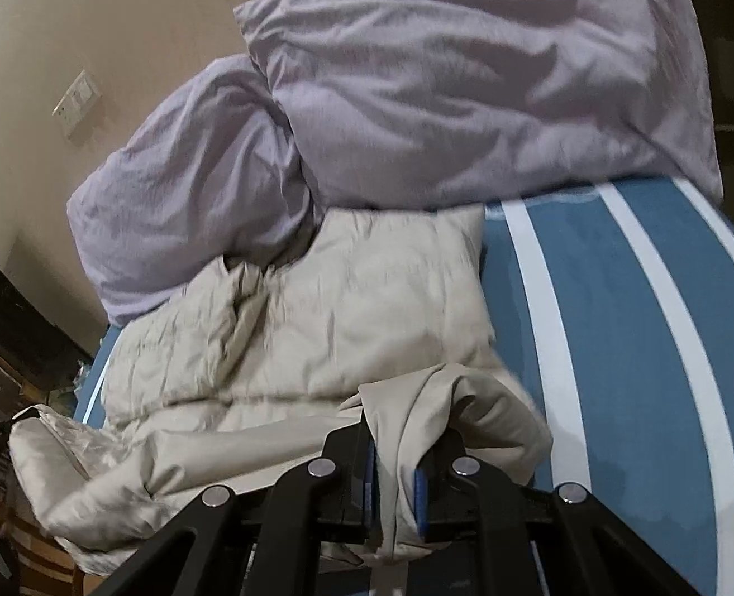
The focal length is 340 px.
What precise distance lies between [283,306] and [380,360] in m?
0.154

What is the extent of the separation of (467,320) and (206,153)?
17.09 inches

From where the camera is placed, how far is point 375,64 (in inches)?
12.44

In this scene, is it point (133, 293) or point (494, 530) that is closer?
point (494, 530)

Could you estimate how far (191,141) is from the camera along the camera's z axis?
42.4 cm

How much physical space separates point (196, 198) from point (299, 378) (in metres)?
0.364

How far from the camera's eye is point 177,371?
1.123 feet

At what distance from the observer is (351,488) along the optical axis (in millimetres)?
73

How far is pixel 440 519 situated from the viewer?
6.3 centimetres

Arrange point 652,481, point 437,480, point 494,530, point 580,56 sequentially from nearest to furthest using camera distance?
point 494,530 → point 437,480 → point 652,481 → point 580,56

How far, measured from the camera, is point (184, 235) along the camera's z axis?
504mm

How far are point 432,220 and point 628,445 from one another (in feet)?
0.886

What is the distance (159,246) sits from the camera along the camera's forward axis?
20.62 inches

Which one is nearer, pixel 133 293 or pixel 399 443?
pixel 399 443

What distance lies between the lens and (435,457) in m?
0.083

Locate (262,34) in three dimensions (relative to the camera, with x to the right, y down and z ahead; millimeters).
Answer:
(-145, -349, 341)

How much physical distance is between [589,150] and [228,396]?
1.555ft

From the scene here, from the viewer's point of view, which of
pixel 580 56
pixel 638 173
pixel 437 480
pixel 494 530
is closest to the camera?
pixel 494 530

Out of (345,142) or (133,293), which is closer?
(345,142)

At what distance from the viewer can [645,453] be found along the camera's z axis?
0.168 meters

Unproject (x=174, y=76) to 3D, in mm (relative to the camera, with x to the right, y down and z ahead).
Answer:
(-338, -381, 429)

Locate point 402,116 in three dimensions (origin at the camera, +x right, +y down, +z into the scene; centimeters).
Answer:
(3.5, -20.0, 33.8)

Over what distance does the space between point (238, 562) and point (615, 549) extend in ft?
0.267
